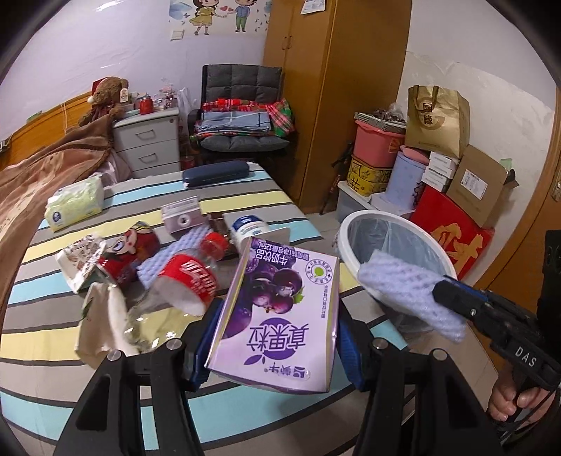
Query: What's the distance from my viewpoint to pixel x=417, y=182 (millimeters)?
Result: 822 mm.
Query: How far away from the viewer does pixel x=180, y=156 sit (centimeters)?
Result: 104.6 cm.
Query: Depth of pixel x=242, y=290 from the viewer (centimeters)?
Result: 9.1 cm.
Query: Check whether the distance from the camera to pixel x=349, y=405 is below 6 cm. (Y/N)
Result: N.
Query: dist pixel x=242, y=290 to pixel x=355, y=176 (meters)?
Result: 1.123 m.
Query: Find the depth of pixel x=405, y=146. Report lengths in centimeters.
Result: 82.7 cm.
